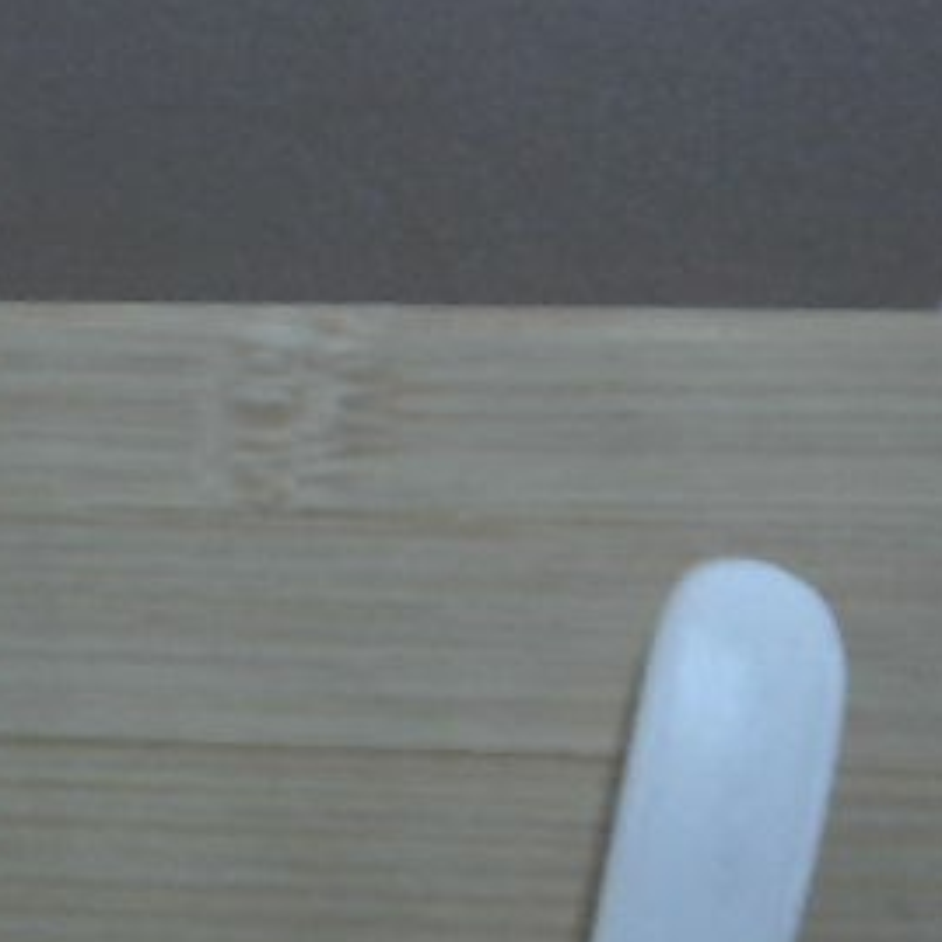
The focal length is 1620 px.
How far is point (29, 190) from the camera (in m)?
0.165
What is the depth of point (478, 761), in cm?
14.7
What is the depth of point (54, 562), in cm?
15.0
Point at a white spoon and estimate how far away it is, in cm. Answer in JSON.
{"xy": [733, 747], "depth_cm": 13.5}
